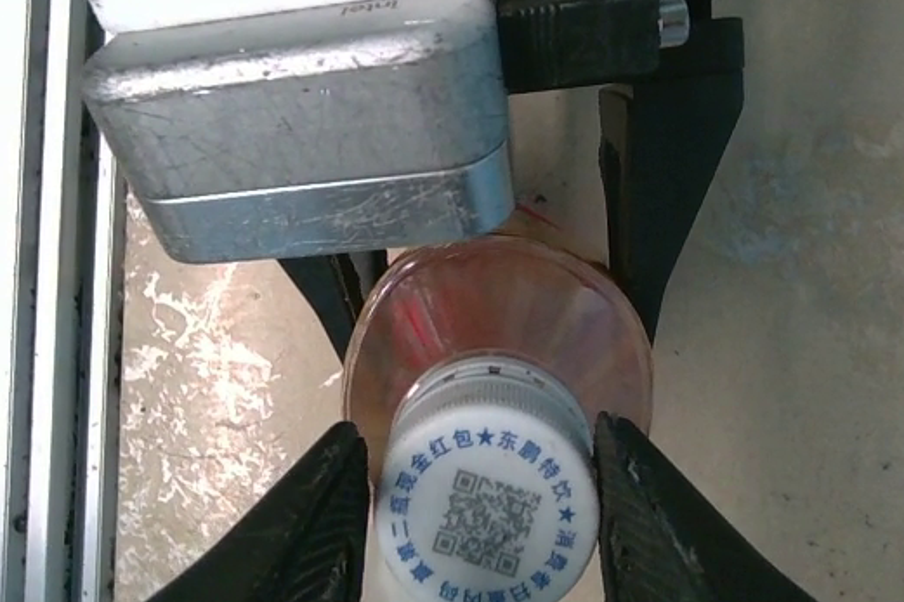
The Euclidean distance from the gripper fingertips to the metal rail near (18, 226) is 26.7 centimetres.
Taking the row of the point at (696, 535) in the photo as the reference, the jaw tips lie above it.
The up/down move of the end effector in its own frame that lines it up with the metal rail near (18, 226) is 5.9 centimetres down.
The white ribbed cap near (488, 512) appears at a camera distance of 8.6 centimetres.
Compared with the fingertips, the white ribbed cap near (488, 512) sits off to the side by 0.1 centimetres to the right.
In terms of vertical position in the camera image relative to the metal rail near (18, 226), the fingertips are further down.
